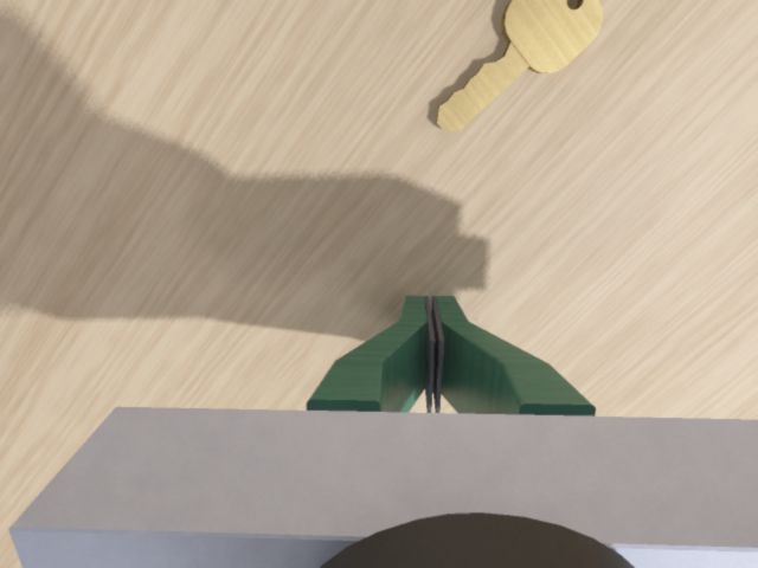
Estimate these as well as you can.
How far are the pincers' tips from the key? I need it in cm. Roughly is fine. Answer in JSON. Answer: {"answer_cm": 8}
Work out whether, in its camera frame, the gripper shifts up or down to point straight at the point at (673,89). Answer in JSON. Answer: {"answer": "up"}
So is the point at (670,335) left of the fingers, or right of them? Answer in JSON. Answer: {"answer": "right"}
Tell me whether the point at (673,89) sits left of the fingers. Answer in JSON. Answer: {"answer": false}
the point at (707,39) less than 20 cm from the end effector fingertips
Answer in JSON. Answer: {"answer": true}
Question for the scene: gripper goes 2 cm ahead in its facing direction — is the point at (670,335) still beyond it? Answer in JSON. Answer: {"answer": false}
